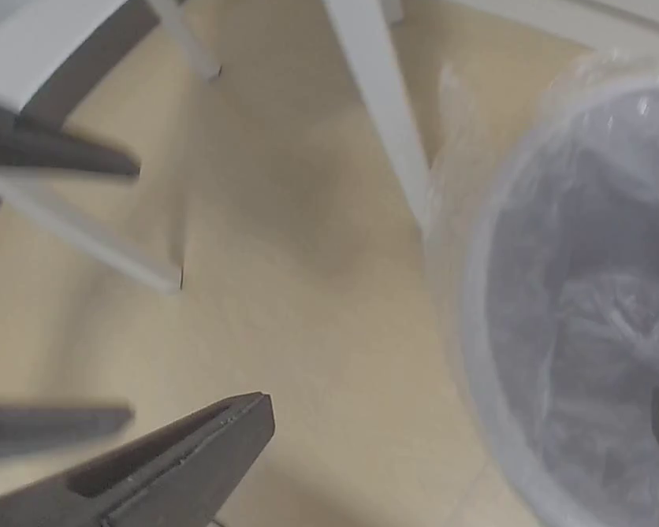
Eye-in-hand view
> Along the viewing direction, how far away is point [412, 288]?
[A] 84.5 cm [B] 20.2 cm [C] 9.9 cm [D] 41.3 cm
D
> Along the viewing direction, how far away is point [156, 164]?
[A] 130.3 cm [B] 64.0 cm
B
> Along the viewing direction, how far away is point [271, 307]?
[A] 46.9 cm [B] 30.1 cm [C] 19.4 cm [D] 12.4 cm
A
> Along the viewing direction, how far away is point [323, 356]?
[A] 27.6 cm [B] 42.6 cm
B
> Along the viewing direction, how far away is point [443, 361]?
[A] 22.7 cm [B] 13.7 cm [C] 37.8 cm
C
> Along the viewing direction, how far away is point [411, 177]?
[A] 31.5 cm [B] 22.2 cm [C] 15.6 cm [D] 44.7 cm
A
